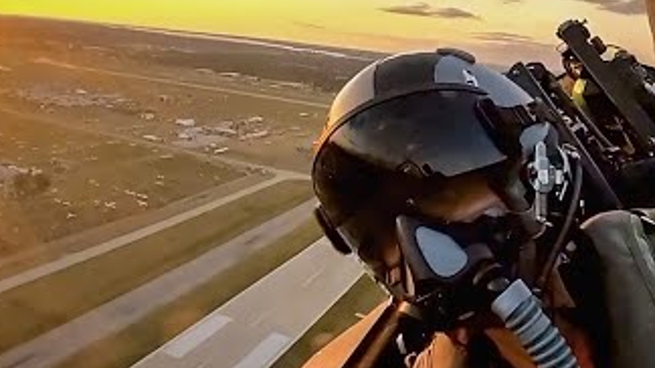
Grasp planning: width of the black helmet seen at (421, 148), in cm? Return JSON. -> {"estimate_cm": 29}
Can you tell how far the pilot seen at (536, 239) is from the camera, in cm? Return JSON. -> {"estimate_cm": 87}
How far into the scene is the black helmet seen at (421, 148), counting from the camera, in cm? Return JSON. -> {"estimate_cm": 91}
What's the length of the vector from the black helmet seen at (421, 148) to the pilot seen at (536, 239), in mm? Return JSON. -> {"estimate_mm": 169}
